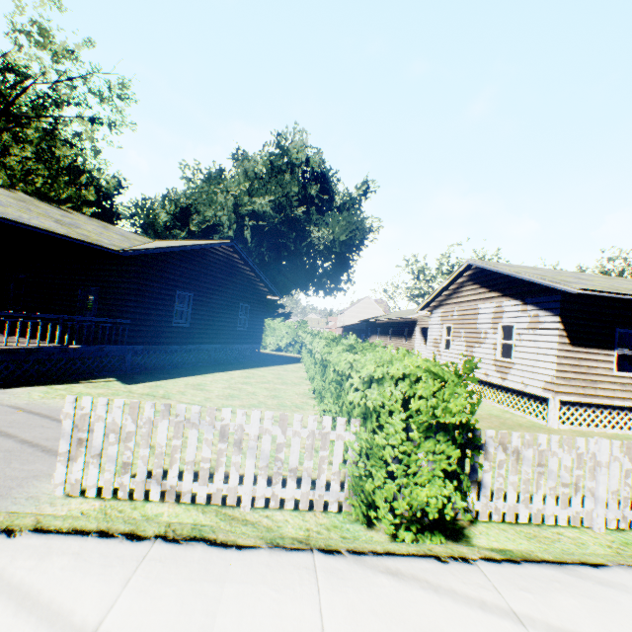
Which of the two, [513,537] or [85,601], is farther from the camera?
[513,537]

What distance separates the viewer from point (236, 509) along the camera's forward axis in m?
4.15

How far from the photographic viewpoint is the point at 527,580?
327cm

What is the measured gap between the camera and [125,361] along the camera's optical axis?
12219mm

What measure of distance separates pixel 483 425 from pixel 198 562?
9500mm

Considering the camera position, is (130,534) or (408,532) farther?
(408,532)

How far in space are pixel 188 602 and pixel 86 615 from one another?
73 cm

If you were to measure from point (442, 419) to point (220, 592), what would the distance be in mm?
2700

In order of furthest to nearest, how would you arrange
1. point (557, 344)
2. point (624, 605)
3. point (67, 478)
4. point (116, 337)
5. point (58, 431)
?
point (116, 337) > point (557, 344) > point (58, 431) > point (67, 478) > point (624, 605)

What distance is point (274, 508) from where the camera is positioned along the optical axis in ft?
14.0

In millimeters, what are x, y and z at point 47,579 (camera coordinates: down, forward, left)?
(2243, 2693, 2285)

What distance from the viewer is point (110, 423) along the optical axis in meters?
6.80

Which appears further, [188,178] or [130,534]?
[188,178]

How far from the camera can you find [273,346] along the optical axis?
29359 mm

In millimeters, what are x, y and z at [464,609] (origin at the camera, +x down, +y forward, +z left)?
(2627, 2826, -1329)

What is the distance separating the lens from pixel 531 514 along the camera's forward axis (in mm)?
4449

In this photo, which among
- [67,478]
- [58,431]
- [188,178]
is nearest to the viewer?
[67,478]

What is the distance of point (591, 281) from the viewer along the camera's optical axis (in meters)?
11.9

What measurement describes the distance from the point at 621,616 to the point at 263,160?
4670 centimetres

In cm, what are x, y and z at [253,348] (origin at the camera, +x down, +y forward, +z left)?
(212, 2091, 415)

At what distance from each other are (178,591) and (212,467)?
8.52 ft

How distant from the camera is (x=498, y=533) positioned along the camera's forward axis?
4.21m

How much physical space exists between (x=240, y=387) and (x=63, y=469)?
7.94 metres
